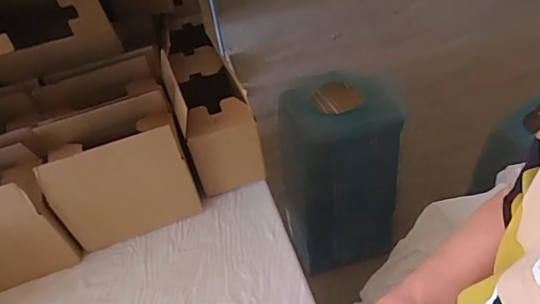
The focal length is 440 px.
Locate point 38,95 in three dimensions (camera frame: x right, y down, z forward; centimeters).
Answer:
(-46.8, -11.4, 88.0)

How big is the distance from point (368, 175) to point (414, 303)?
3.033 feet

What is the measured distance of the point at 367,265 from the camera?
149.6 centimetres

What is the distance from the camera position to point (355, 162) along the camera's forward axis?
1261mm

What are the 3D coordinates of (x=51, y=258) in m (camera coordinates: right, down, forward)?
(-0.396, 0.194, 0.788)

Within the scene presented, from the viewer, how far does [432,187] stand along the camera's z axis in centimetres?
173.0

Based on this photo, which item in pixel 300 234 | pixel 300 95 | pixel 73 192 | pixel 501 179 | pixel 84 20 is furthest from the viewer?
pixel 300 234

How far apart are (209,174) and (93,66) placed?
313mm

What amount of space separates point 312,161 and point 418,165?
0.715 meters

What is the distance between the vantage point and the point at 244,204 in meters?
0.863

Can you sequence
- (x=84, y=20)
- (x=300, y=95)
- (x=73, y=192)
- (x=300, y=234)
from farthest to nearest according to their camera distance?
(x=300, y=234) > (x=300, y=95) > (x=84, y=20) > (x=73, y=192)

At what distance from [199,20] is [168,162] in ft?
1.566

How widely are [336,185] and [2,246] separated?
2.907 feet

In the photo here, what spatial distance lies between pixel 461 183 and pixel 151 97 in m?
1.381

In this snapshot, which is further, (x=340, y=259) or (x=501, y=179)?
(x=340, y=259)

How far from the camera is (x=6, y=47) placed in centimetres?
76.0

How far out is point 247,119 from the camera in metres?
0.795

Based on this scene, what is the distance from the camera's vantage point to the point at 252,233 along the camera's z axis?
0.823 meters

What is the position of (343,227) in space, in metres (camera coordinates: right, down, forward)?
(0.244, 0.248, 1.438)

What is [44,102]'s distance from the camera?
2.929 feet

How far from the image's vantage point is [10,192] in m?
0.676

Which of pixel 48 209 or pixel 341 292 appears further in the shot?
pixel 341 292
